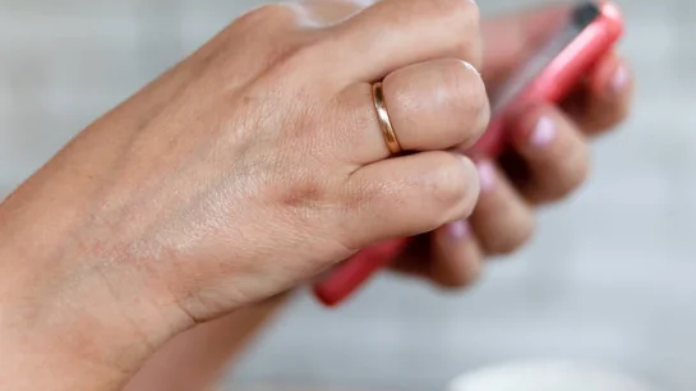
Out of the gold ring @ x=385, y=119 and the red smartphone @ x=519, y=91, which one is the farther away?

The red smartphone.

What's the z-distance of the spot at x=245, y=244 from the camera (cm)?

36.4 cm.

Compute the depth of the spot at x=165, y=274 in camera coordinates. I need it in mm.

366 mm.

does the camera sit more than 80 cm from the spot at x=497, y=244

No.

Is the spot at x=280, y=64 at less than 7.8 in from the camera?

No.

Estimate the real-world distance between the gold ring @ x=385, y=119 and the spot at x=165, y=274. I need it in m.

0.072 m.

